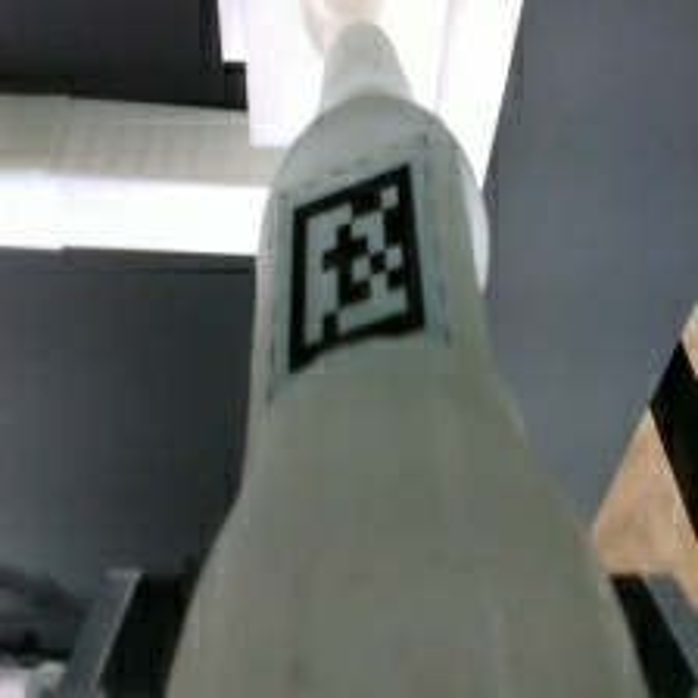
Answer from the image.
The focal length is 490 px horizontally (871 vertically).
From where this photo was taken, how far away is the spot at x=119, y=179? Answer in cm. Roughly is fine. 19 centimetres.
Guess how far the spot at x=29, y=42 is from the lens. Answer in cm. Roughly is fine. 19 centimetres.
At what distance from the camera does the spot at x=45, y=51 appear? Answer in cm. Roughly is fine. 19 centimetres.
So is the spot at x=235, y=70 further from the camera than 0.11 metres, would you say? Yep.
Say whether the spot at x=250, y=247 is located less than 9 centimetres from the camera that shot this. Nope.
